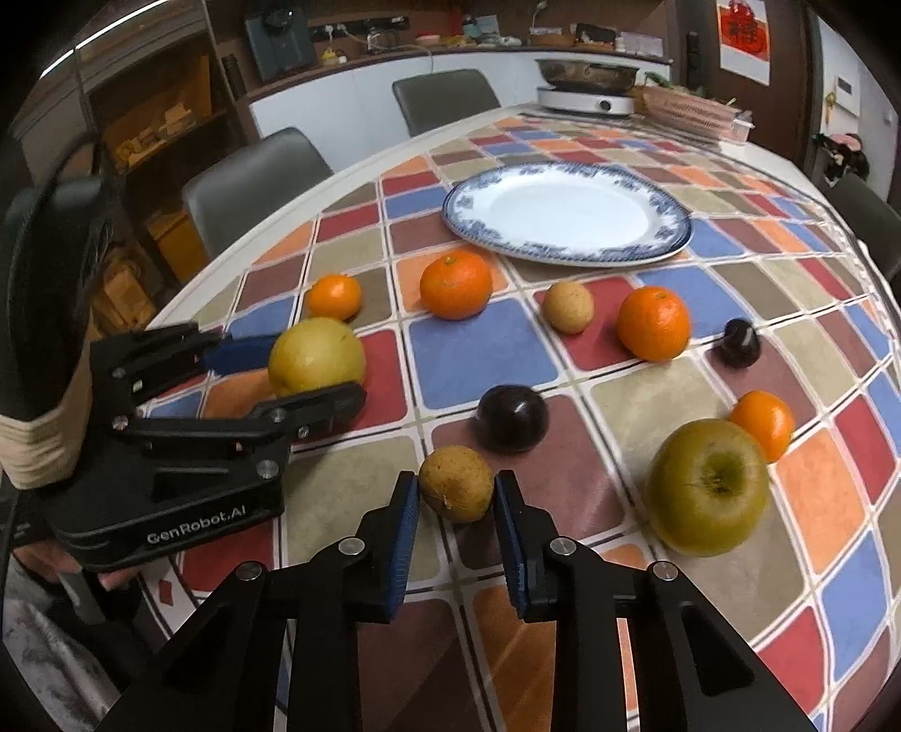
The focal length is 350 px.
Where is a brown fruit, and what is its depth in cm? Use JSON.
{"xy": [455, 476], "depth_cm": 11.0}
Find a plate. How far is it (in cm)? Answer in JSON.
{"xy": [580, 214], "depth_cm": 25.5}
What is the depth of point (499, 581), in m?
0.114
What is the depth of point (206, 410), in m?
0.191
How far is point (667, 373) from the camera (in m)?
0.155
